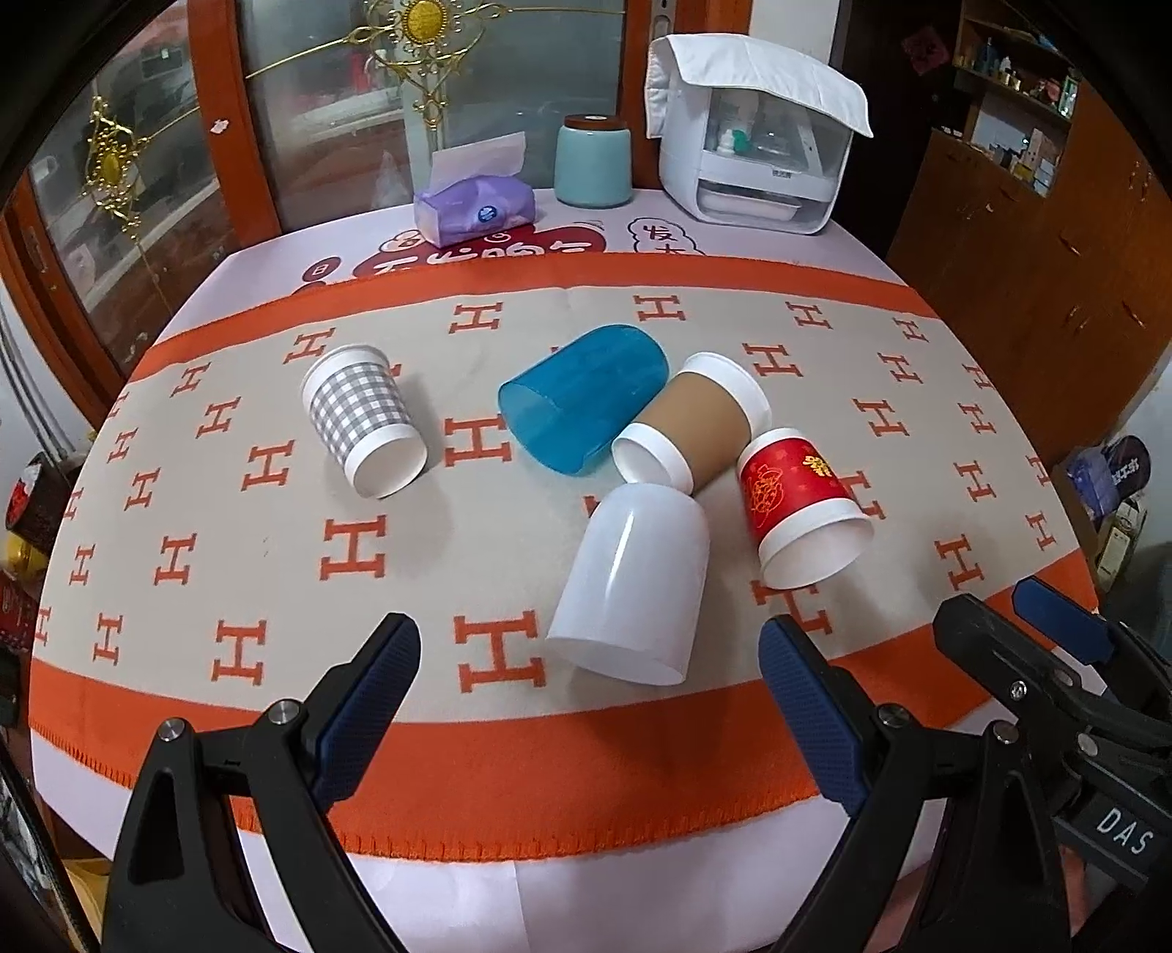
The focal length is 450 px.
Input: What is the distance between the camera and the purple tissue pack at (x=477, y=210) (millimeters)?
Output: about 450 mm
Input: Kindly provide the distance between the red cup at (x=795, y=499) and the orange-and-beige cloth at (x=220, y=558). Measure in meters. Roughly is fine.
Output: about 0.37 m
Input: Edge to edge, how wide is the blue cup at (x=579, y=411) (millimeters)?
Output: about 65 mm
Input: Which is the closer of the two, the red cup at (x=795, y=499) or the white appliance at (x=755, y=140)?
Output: the red cup
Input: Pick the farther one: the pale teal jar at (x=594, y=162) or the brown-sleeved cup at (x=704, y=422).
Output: the pale teal jar
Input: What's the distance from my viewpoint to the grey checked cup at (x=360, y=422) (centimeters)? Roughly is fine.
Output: about 24 cm
